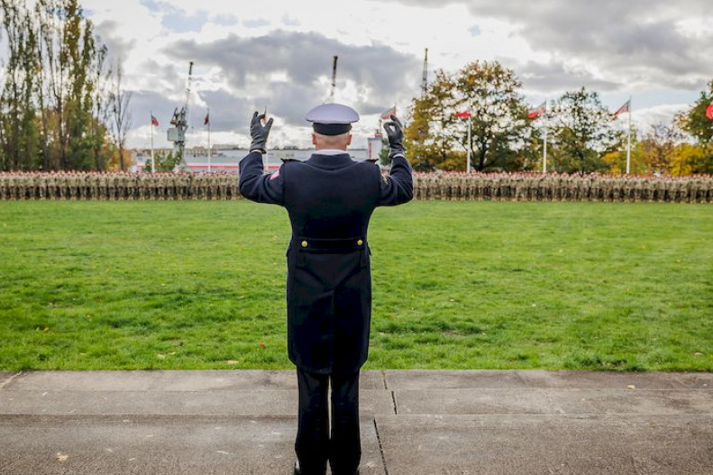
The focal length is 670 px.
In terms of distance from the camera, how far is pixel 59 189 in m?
32.2

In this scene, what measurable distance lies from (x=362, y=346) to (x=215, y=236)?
40.9 feet

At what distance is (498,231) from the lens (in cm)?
1744

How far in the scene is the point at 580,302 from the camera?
8.97 meters

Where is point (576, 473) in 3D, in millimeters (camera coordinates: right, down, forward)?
(1235, 1326, 3847)

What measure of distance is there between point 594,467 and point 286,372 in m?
2.64

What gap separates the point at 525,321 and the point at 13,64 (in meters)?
45.8

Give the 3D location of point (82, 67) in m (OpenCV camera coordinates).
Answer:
(-19.86, -12.35, 47.75)

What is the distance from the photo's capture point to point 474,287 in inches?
391

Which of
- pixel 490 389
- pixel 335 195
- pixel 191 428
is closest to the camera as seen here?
pixel 335 195

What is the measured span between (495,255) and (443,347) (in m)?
6.52

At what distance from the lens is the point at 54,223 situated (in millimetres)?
18550

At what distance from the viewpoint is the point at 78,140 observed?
4984cm

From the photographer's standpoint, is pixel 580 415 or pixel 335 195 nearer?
pixel 335 195

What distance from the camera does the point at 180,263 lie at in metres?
11.6

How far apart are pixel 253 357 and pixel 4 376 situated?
2.12 metres

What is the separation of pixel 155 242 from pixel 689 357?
436 inches

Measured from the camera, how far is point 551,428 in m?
4.46

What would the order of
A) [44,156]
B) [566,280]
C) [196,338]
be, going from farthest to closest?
[44,156] > [566,280] > [196,338]

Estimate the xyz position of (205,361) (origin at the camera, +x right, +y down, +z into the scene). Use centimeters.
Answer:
(-140, 115, 621)

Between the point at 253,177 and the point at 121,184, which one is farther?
the point at 121,184

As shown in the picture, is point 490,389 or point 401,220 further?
point 401,220

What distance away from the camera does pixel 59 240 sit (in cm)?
1481
